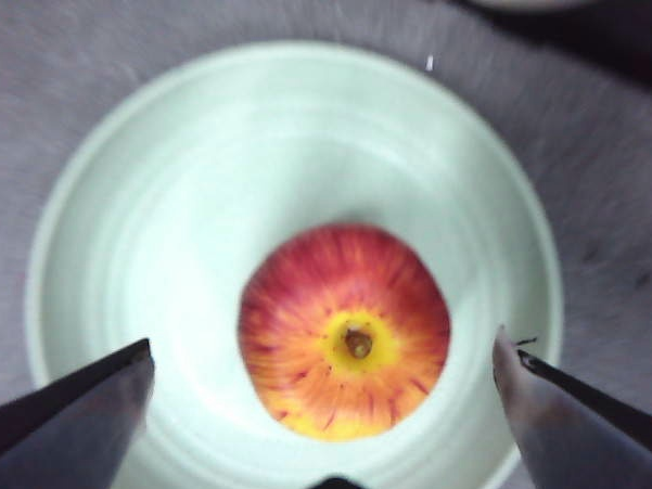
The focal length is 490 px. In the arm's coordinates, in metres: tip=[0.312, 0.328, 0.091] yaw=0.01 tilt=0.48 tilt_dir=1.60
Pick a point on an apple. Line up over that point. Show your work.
Apple: pixel (346, 331)
Spot straight below the gripper: (328, 350)
Error right in the picture ≈ 0.005 m
Error up in the picture ≈ 0.006 m
Picture right, in the arm's axes = (cos(yaw), sin(yaw)) = (cos(0.01), sin(0.01)) = (1.000, 0.010)
Picture up, in the arm's axes = (-sin(yaw), cos(yaw)) = (-0.010, 1.000)
Move = error right × picture right + error up × picture up = 0.005 × (1.000, 0.010) + 0.006 × (-0.010, 1.000) = (0.005, 0.006) m
Target = tip + move = (0.312, 0.328) + (0.005, 0.006) = (0.317, 0.334) m
Distance to move = √(0.005² + 0.006²) = 0.008 m
Lined up before the move (within 0.02 m)? 0.008 < 0.02, so yes
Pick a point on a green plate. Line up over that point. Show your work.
Green plate: pixel (190, 195)
Spot straight below the gripper: (328, 350)
Error right in the picture ≈ -0.060 m
Error up in the picture ≈ 0.061 m
Picture right, in the arm's axes = (cos(yaw), sin(yaw)) = (cos(0.01), sin(0.01)) = (1.000, 0.010)
Picture up, in the arm's axes = (-sin(yaw), cos(yaw)) = (-0.010, 1.000)
Move = error right × picture right + error up × picture up = -0.060 × (1.000, 0.010) + 0.061 × (-0.010, 1.000) = (-0.061, 0.060) m
Target = tip + move = (0.312, 0.328) + (-0.061, 0.060) = (0.251, 0.388) m
Distance to move = √((-0.061)² + 0.060²) = 0.086 m
Lined up before the move (within 0.02 m)? 0.086 ≥ 0.02, so no
